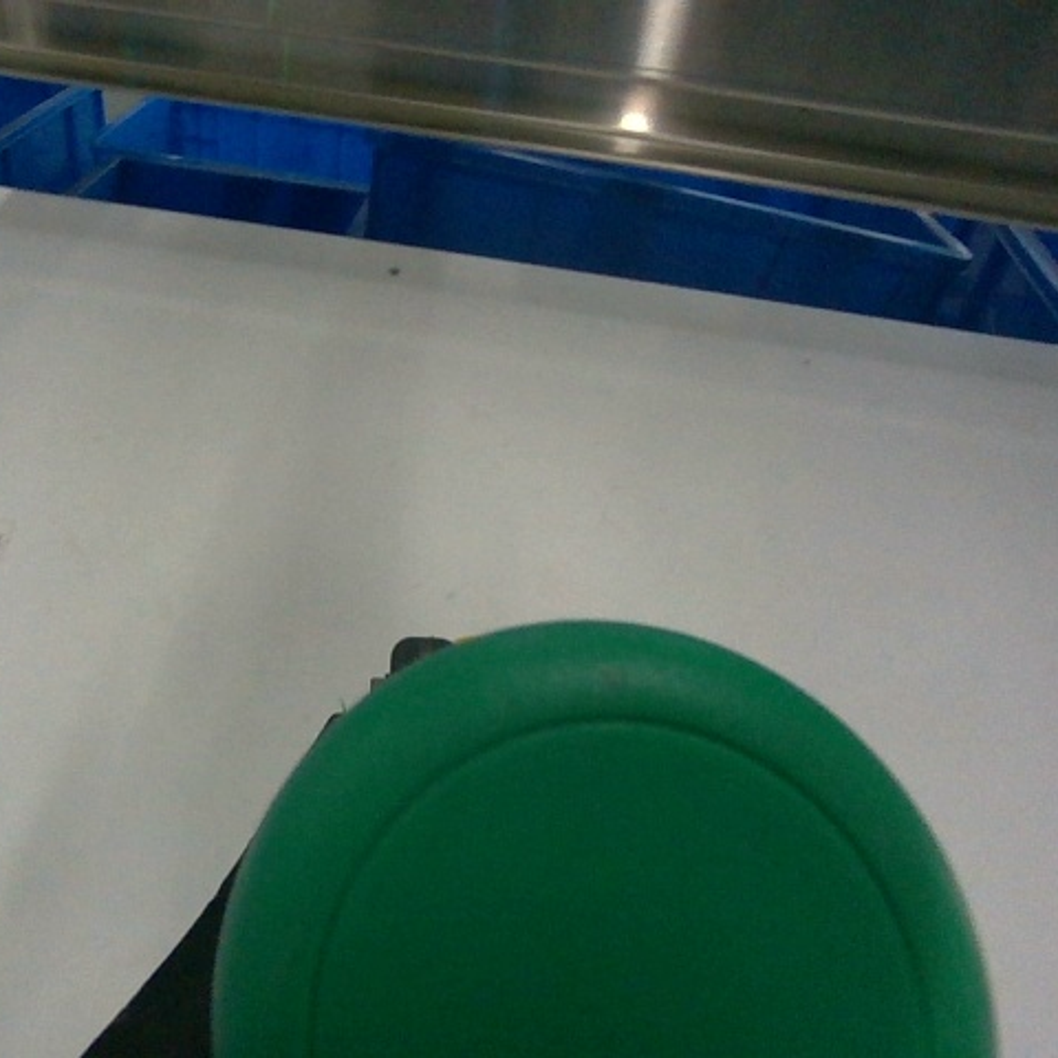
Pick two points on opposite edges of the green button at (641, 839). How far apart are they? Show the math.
Real span ~ 5.4 cm
Opposite edges: (252, 839), (935, 839)
Span in pixels = 935 - 252 = 683 px
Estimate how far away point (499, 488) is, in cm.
36.5
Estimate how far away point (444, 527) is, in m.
0.350
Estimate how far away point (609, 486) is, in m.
0.370
